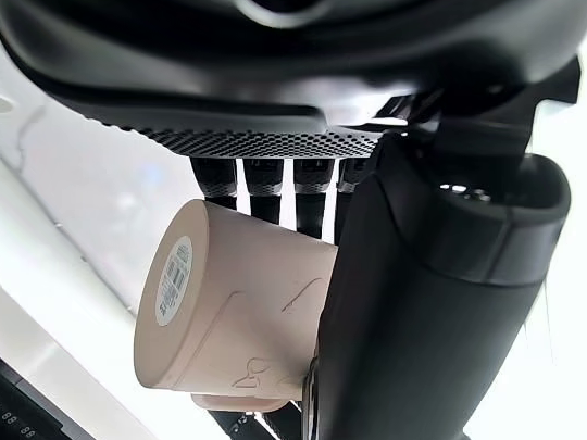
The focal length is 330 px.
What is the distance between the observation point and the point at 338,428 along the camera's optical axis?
0.082 metres

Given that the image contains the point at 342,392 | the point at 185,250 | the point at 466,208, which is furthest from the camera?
the point at 185,250

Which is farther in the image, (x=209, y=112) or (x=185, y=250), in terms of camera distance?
(x=185, y=250)

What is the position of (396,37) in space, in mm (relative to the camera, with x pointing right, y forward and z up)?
(16, 50, 28)

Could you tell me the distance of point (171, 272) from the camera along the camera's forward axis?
113mm

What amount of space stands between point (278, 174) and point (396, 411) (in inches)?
3.91

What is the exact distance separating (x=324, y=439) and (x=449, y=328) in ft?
0.160

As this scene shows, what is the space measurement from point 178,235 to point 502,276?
9.8 centimetres

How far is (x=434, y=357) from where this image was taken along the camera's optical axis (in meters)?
0.068

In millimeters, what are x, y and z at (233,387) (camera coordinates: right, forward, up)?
(-18, 99, -51)

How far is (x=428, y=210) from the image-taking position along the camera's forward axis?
0.175 ft

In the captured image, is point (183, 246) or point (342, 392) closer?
point (342, 392)

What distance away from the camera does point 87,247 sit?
821mm

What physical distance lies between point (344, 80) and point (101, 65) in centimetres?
4.0

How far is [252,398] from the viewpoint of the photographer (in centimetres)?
10.7

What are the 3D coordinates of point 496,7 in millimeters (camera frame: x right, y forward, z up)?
(28, 45, 29)

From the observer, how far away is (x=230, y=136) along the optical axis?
0.248ft

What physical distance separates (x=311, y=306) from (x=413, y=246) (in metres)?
0.053

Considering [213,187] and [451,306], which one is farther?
[213,187]

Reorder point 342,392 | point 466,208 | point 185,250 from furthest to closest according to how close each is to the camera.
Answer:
point 185,250, point 342,392, point 466,208

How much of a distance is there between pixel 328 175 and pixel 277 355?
7.3cm

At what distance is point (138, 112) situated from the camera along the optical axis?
0.063 meters

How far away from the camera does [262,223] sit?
0.367ft
